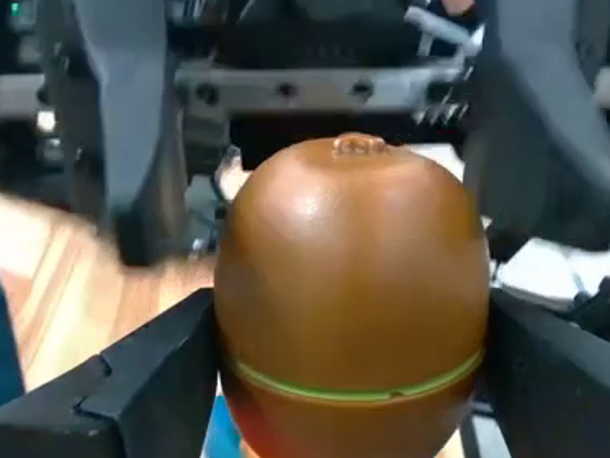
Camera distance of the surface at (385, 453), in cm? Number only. 9.1
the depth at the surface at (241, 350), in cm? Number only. 8.9
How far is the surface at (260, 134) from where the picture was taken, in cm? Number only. 15.9
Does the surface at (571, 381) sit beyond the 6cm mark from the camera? yes
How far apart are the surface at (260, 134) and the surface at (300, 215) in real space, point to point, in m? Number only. 0.080
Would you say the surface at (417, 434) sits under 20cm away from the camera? yes
